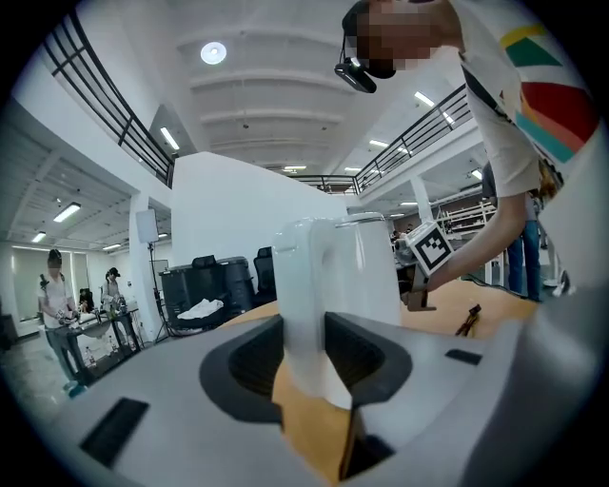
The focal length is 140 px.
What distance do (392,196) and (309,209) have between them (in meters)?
3.913

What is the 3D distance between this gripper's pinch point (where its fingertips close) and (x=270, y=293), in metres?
2.307

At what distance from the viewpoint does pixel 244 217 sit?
9.410 ft

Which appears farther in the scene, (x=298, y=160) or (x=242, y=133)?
(x=298, y=160)

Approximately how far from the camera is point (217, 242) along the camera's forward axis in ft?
8.781

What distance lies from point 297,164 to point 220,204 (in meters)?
6.497

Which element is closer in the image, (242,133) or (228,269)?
(228,269)

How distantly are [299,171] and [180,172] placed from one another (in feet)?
21.920

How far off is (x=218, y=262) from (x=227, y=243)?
921 mm

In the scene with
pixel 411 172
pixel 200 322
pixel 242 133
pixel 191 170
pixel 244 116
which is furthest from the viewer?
pixel 242 133

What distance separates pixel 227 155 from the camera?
5877 mm

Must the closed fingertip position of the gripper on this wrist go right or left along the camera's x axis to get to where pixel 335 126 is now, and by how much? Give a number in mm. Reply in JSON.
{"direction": "right", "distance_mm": 1445}

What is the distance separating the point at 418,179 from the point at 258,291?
15.426 ft

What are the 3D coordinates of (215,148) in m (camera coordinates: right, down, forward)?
(-3.916, -4.225, 5.181)

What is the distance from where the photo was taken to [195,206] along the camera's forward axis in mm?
2597

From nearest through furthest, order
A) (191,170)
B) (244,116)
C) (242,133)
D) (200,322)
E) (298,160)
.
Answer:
(200,322) → (191,170) → (244,116) → (242,133) → (298,160)

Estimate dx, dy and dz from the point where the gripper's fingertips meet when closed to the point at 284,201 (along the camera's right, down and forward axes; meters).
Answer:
(-0.436, -0.995, 3.034)

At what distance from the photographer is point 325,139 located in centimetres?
614.8

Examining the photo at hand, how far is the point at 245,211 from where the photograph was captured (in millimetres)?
2888

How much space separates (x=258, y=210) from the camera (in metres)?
2.964

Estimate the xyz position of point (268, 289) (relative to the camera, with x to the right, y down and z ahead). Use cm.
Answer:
(-58.1, 79.2, 234.0)

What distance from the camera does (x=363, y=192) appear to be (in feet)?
17.344

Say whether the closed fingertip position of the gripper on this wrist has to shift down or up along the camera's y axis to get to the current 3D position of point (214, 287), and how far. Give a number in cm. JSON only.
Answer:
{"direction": "down", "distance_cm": 58.8}

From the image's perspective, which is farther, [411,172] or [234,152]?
[234,152]

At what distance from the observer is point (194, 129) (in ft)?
10.899

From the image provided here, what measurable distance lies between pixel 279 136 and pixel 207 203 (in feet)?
16.311

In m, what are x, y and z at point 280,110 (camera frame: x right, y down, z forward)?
(-0.862, -5.002, 4.265)
